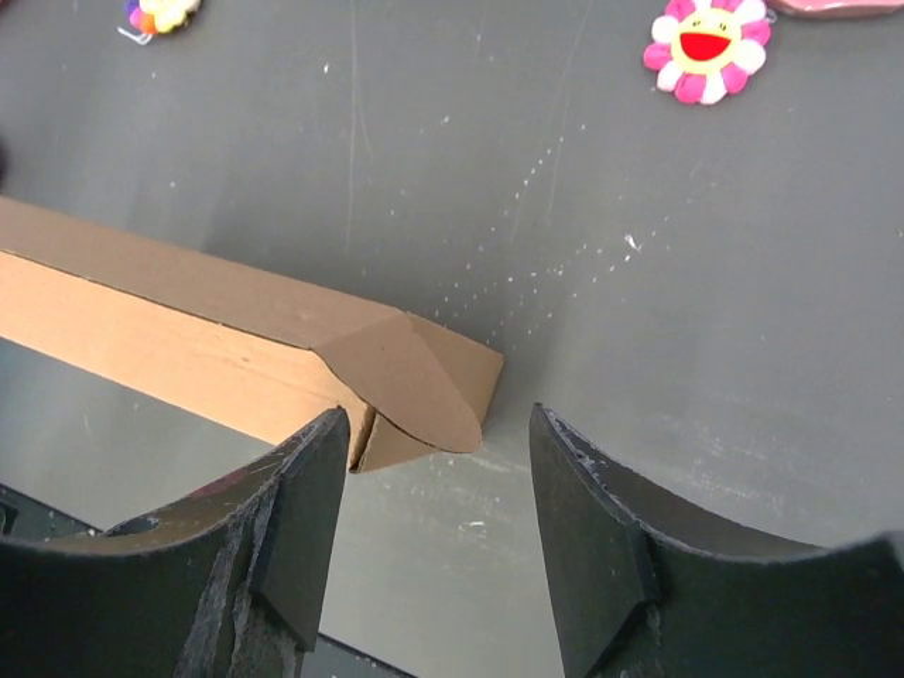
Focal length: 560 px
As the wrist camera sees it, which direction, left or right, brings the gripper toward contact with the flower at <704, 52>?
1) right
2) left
1
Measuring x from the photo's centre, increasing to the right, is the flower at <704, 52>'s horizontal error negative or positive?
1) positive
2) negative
1
